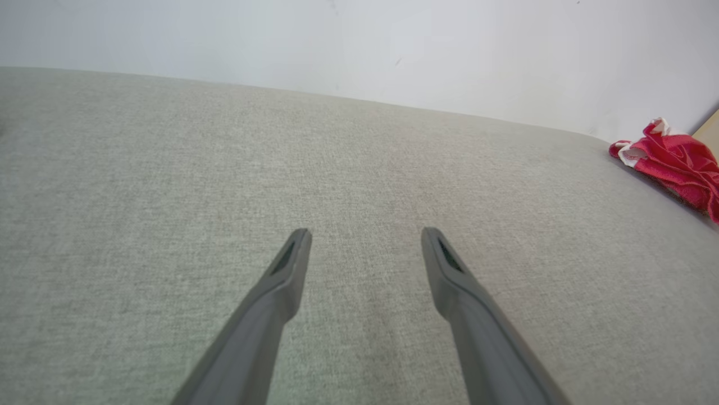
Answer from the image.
Now determine: pixel (x=540, y=231) or pixel (x=336, y=257), which is farther from the camera? In this photo, of pixel (x=540, y=231) and pixel (x=336, y=257), the more distant one is pixel (x=540, y=231).
Could you check if pixel (x=337, y=72) is closer to the camera than 26 centimetres? Write 1 for yes and 0 for no. 0
How far is pixel (x=540, y=231) from pixel (x=403, y=341)? No need to be exact. The real-world distance between pixel (x=540, y=231) and pixel (x=403, y=341) is approximately 14 centimetres.
How long would a straight line from pixel (x=604, y=212) to pixel (x=372, y=112) be? No need to be exact. Pixel (x=372, y=112) lies at a distance from pixel (x=604, y=212) of about 24 centimetres.
Find the depth of pixel (x=372, y=112). No need to be exact. Pixel (x=372, y=112) has a depth from the camera of 30 centimetres.
Depth reading at pixel (x=403, y=341)? No need to be exact. The estimated depth of pixel (x=403, y=341) from the camera is 12 centimetres.
